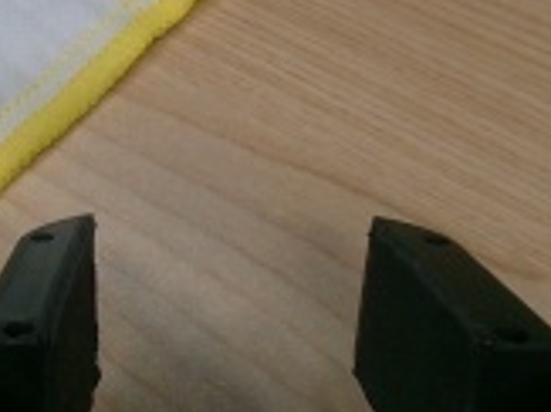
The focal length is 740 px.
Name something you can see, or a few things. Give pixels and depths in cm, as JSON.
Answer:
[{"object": "yellow hem", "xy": [1, 160], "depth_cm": 13.3}]

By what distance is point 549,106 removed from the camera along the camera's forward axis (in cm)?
15.6

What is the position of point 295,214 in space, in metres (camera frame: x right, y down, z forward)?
(0.003, 0.002, 0.136)

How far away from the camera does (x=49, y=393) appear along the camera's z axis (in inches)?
2.61

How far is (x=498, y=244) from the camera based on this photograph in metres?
0.14

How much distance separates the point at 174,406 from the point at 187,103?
0.06 metres

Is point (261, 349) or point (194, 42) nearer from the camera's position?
point (261, 349)

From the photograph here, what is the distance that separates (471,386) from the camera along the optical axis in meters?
0.07

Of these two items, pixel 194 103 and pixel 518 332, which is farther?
pixel 194 103

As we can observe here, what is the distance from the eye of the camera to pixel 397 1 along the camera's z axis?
167 millimetres

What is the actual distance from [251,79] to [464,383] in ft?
0.30

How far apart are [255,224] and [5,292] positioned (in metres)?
0.07

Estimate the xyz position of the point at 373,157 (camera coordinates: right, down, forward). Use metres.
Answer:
(0.018, -0.009, 0.145)

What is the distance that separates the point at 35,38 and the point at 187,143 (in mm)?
41

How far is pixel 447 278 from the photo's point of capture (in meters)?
0.08

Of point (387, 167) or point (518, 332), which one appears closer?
point (518, 332)

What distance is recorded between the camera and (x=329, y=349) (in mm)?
123

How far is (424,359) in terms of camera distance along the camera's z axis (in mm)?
82
